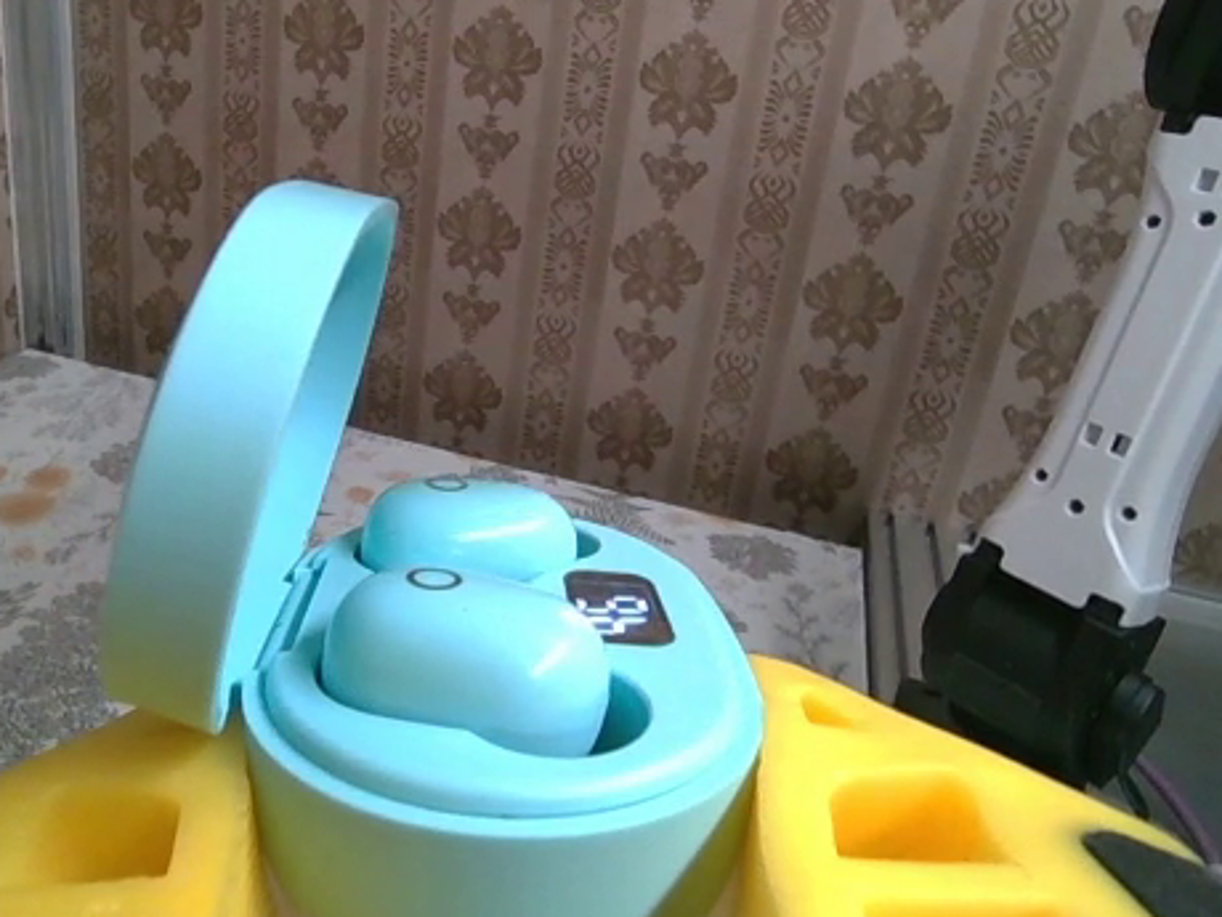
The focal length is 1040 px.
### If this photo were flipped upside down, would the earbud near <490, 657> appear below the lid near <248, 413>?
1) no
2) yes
1)

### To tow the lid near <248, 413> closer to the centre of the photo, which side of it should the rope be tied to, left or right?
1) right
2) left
1)

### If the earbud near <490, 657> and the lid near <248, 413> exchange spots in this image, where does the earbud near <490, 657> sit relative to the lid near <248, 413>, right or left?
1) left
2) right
1)

